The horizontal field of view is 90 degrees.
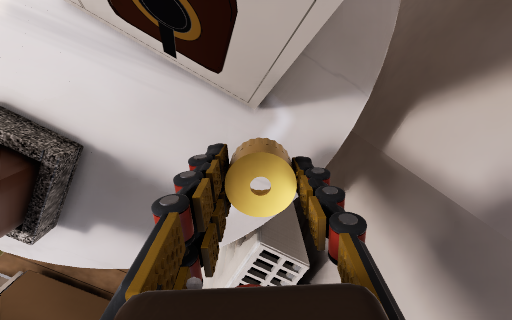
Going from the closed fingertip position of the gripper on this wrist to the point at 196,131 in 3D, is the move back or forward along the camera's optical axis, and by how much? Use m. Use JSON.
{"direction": "forward", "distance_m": 0.085}

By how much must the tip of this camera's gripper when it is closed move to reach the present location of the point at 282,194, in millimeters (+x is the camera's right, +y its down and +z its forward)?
(14, 8, -2)

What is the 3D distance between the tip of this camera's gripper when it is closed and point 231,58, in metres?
0.087

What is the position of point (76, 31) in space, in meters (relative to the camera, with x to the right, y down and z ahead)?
(-0.155, -0.111, 0.223)

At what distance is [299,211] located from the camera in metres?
0.471

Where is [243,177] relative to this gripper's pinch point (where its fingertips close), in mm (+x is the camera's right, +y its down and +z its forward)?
(-11, -4, -6)

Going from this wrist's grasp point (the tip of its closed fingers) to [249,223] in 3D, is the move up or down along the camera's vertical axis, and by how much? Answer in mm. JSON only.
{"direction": "down", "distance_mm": 57}

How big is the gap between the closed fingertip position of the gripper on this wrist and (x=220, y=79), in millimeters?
99

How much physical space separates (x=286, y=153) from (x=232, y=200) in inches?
1.97

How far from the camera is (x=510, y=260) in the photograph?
15.9 cm

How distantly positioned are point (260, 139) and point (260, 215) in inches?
2.08

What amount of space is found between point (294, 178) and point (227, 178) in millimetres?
42

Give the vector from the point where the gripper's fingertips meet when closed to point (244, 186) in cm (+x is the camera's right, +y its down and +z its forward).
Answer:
(-1.1, 0.2, -0.4)

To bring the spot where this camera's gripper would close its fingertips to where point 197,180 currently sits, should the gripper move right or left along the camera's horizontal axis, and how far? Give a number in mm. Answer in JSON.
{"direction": "left", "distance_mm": 31}

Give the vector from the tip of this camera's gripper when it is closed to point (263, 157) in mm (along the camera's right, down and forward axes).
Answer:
(1, -16, -11)

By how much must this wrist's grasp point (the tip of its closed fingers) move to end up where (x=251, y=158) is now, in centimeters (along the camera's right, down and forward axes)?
(-0.6, -1.6, -1.1)

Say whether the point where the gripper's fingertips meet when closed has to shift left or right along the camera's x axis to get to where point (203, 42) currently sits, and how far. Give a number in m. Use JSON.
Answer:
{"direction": "left", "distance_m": 0.039}

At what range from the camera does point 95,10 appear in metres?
0.201

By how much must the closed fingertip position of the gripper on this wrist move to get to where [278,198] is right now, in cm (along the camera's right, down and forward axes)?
(1.1, 1.0, -0.1)

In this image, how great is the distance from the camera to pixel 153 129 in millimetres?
252
